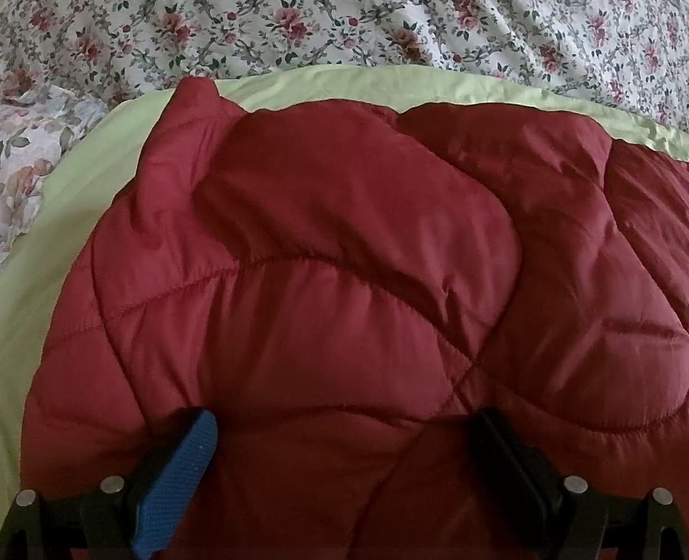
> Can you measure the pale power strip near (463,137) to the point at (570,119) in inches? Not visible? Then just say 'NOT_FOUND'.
NOT_FOUND
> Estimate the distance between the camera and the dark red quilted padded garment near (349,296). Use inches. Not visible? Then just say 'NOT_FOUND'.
~4.4 in.
